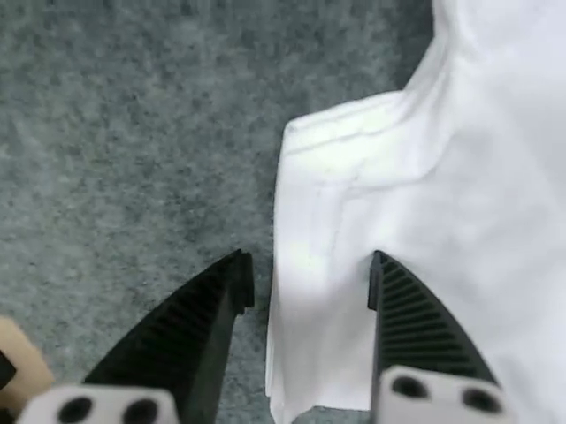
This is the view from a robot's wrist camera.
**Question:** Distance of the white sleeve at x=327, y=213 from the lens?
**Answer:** 112 mm, roughly.

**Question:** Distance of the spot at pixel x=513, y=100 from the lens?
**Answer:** 91 mm, roughly.

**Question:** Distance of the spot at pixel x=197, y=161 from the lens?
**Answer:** 108 mm, roughly.

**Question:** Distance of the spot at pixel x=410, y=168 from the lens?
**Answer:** 101 mm, roughly.

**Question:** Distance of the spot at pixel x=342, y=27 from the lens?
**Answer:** 88 mm, roughly.

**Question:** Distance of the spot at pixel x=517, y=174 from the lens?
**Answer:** 100 mm, roughly.

